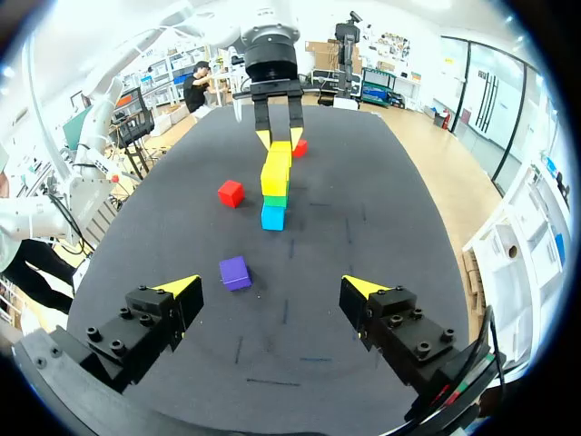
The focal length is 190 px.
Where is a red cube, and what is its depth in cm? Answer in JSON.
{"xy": [231, 193], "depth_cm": 29.8}
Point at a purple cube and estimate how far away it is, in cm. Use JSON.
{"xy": [232, 268], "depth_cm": 21.2}
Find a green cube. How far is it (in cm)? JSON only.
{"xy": [270, 200], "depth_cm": 25.9}
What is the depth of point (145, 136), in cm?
243.5
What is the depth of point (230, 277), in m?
0.205
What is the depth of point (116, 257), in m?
0.254
